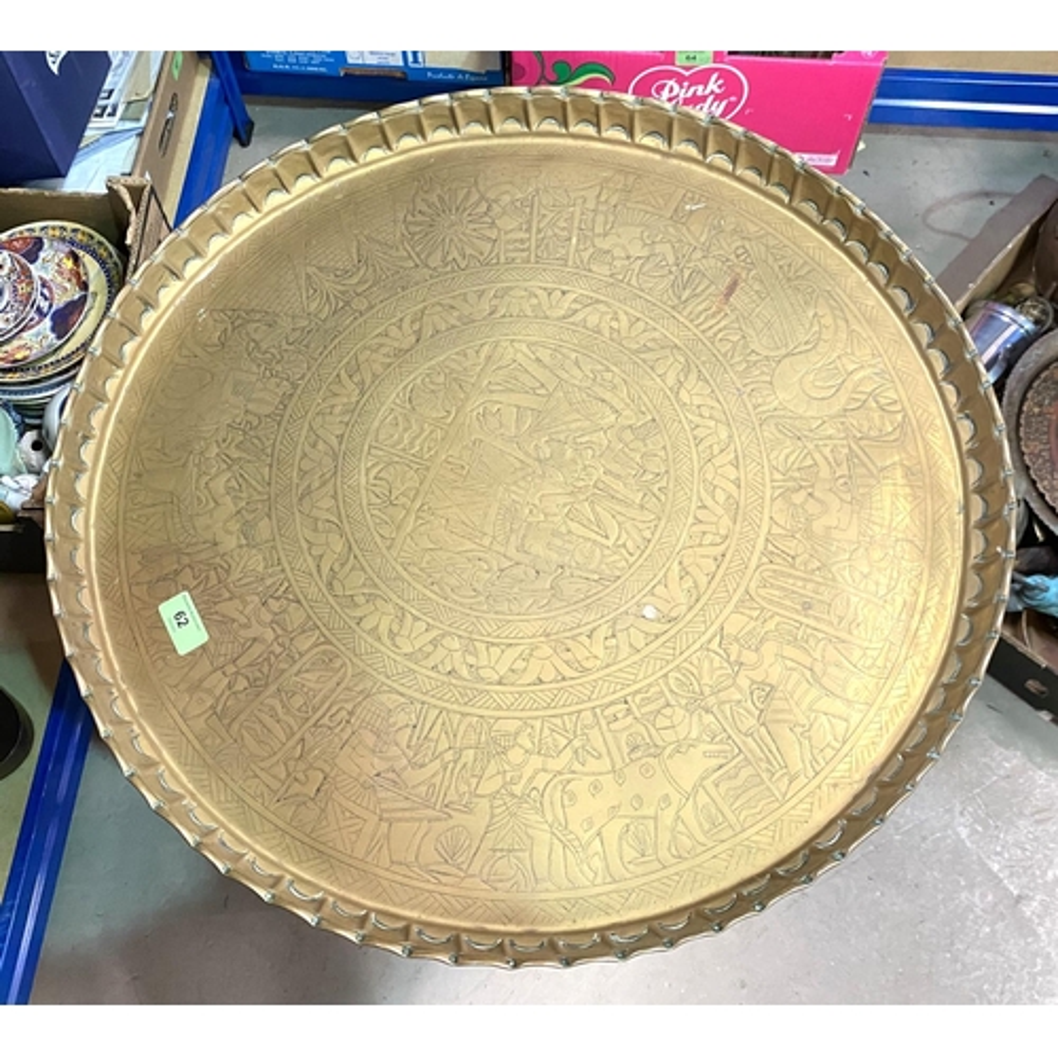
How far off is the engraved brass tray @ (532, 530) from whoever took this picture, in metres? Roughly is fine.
Its depth is about 1.03m.
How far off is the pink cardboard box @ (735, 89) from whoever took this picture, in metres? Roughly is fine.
Its depth is about 1.52m.
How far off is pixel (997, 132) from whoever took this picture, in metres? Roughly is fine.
Its depth is about 1.76m.
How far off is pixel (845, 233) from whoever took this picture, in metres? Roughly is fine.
Its depth is about 1.09m.
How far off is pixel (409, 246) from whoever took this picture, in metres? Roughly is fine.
Its depth is about 1.09m.
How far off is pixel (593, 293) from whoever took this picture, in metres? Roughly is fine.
Its depth is about 1.08m.
